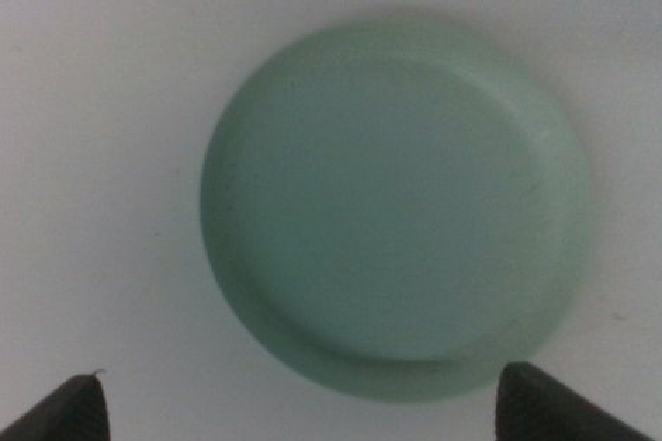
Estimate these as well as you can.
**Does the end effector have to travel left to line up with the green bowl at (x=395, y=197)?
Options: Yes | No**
No

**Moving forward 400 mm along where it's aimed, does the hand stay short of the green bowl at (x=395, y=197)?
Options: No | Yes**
No

